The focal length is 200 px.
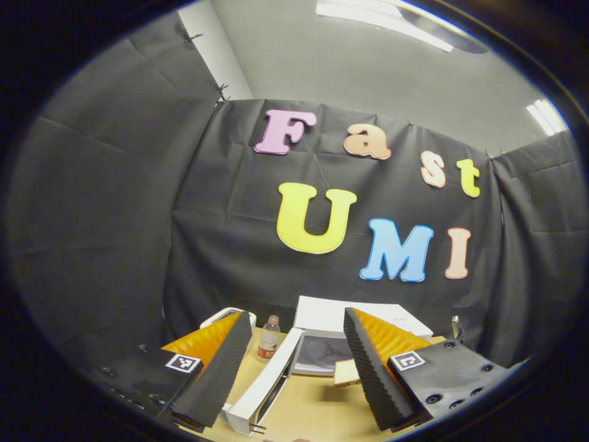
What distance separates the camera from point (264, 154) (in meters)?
0.924

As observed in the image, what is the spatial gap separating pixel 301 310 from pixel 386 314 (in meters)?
0.305

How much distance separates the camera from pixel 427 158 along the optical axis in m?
0.828

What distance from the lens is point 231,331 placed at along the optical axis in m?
0.110

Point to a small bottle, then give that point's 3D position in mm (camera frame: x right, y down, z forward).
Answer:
[269,339], at (-83, 429, 520)

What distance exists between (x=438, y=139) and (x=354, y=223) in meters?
0.772

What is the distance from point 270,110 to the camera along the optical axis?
97.0 cm

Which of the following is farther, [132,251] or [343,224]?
[343,224]

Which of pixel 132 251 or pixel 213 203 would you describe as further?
pixel 213 203

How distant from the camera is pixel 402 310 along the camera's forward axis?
1.932 feet

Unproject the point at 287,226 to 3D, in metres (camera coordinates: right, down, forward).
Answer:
(-0.030, 0.025, 0.843)

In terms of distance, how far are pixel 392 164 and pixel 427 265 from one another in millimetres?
598

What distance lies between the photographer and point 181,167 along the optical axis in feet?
2.633

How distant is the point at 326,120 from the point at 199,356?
1154 millimetres

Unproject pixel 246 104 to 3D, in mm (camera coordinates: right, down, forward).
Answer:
(-288, -808, 971)

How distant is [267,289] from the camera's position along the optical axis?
2.594 ft

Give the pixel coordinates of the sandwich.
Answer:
[346, 372]

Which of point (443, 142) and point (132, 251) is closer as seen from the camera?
point (132, 251)

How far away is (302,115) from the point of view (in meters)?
0.961

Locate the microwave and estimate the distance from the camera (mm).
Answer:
(331, 319), 510 mm
